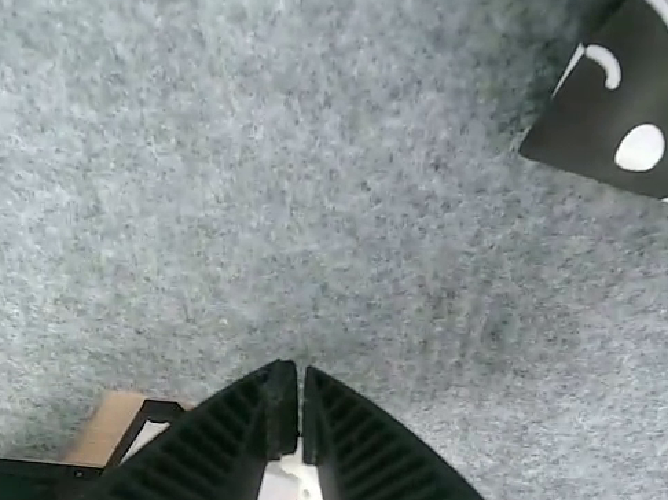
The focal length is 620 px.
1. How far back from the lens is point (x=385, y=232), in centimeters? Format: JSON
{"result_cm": 18.0}
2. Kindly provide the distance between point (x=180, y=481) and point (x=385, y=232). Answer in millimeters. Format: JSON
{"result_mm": 103}
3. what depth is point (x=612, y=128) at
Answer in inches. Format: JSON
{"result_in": 5.4}
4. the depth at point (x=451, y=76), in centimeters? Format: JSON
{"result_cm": 15.2}
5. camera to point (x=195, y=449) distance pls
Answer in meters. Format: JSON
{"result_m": 0.101}
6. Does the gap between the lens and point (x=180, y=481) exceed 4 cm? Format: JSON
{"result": true}
